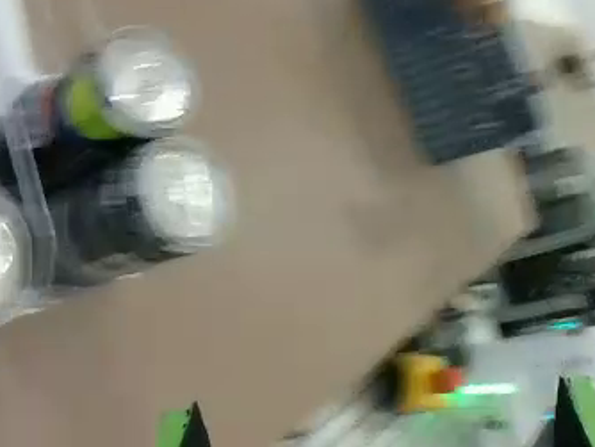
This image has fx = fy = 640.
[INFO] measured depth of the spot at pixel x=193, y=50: 21.9 inches.
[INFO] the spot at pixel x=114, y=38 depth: 11.6 inches.
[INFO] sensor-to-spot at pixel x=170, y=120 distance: 12.1 inches.
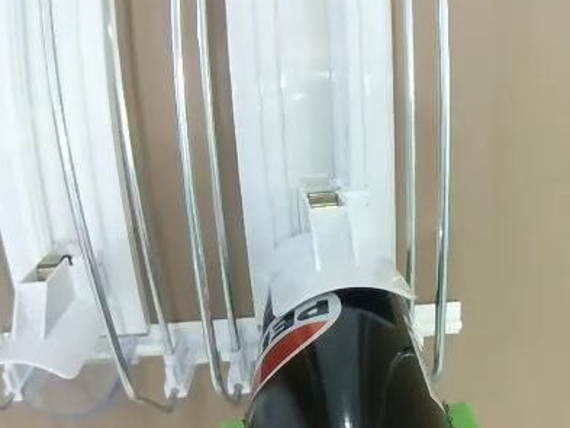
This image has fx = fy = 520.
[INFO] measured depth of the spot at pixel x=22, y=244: 9.0 inches.
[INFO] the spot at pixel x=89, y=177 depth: 8.6 inches.
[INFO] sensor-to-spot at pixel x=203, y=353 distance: 9.6 inches.
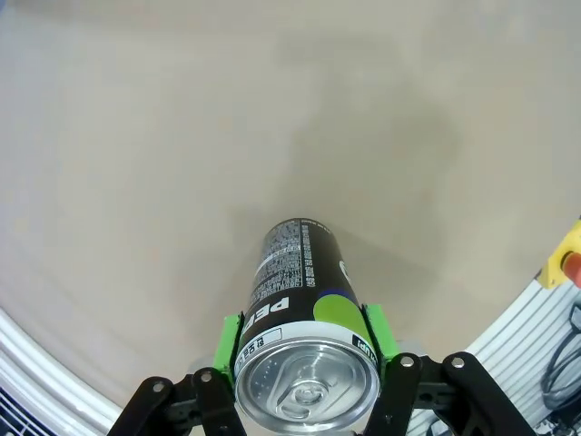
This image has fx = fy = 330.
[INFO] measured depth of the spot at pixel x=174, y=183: 9.3 inches.
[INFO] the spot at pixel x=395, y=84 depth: 8.0 inches.
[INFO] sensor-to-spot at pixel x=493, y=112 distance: 8.0 inches.
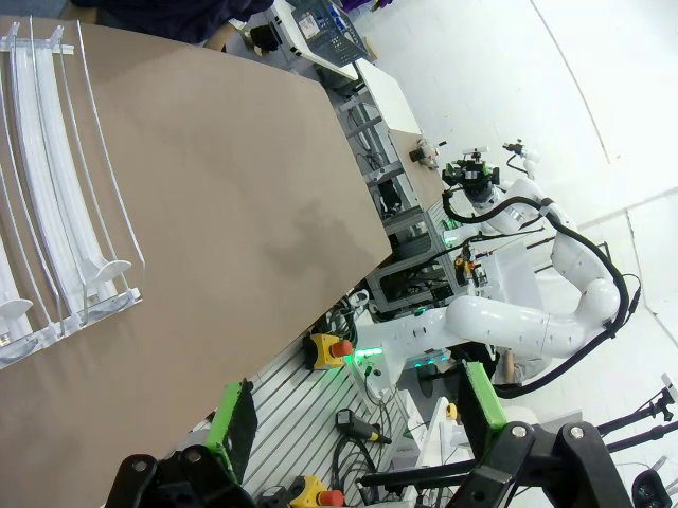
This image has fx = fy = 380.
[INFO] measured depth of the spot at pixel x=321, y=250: 32.4 inches.
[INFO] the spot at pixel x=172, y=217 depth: 19.1 inches.
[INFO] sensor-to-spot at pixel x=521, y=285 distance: 107.8 inches.
